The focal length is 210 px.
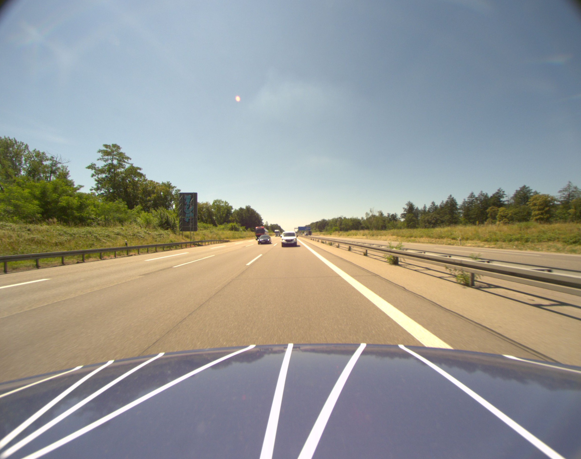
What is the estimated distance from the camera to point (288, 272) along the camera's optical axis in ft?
29.3

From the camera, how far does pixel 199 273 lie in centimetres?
943

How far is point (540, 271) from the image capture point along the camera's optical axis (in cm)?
911

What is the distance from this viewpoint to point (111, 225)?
88.8 ft

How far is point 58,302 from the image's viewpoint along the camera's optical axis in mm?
5731

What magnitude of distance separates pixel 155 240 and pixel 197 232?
14.8 metres

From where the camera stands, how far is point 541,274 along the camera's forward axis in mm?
8417

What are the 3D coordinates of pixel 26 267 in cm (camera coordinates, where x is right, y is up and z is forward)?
(-1465, -213, 1190)

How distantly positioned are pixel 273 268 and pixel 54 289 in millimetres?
7828

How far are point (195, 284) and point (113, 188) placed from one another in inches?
1932

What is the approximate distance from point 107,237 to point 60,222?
16.2 feet

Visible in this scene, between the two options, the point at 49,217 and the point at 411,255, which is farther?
the point at 49,217

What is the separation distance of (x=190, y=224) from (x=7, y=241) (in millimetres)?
22705

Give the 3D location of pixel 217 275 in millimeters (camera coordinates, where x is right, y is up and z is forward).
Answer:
(-3082, -1929, 8994)

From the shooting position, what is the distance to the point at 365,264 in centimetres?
1060

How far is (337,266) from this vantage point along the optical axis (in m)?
10.3

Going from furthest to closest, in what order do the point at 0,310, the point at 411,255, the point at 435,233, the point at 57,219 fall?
the point at 435,233 > the point at 57,219 > the point at 411,255 > the point at 0,310

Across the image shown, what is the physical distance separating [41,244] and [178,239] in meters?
15.5

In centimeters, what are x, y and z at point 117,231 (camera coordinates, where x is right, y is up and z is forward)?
(-1800, -28, 2237)

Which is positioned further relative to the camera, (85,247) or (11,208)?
(11,208)

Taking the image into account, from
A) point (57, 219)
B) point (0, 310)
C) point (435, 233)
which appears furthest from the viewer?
point (435, 233)

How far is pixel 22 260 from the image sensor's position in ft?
37.2

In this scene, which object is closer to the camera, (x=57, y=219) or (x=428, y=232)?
(x=57, y=219)
